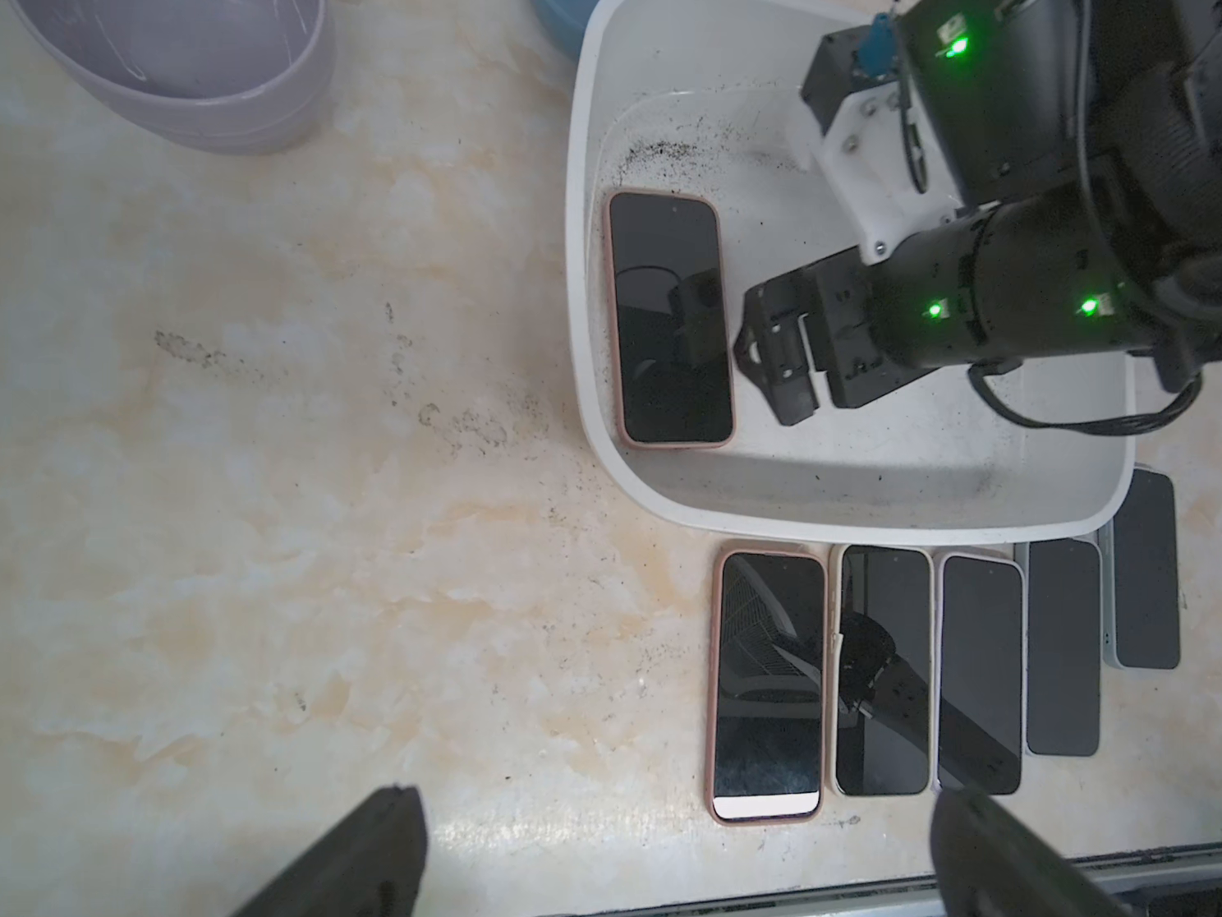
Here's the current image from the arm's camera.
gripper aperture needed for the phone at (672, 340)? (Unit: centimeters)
Maybe 6.8 centimetres.

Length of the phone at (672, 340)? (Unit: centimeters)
It's about 14.6 centimetres long.

